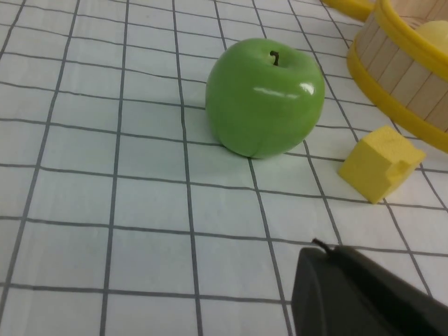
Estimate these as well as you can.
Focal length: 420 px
the yellow cube at [385, 157], width Answer: 4.8 cm
Let me know the depth of the basket at [403, 73]. Answer: 35.9 cm
